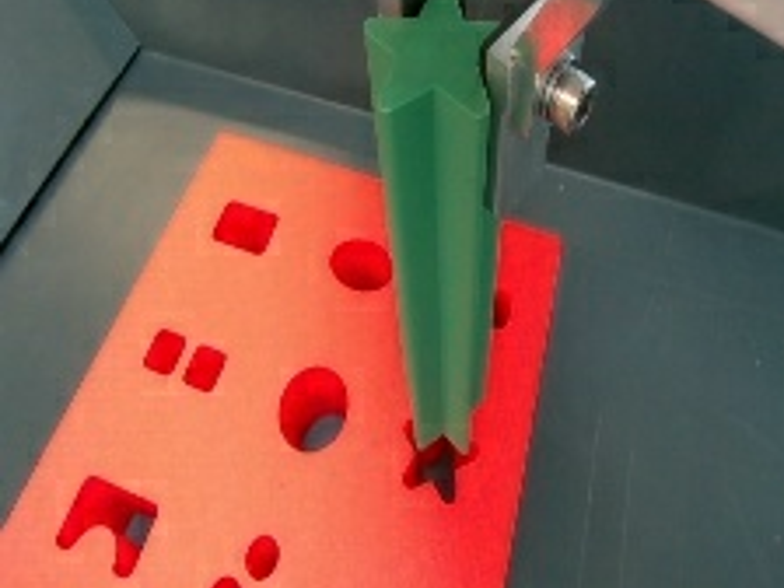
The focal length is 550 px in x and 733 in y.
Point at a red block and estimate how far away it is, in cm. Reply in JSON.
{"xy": [250, 537], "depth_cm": 25.2}
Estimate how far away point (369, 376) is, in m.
0.286
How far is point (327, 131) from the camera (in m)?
0.429
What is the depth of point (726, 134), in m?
0.357
